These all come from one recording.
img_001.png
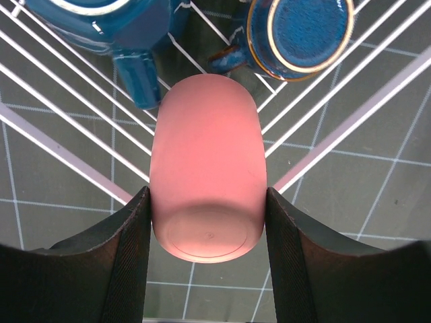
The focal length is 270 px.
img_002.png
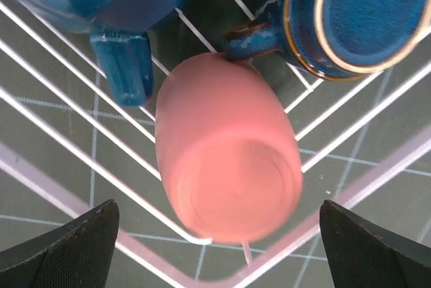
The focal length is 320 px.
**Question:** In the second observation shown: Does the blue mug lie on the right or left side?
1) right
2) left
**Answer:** 1) right

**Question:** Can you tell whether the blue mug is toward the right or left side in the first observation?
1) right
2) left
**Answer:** 2) left

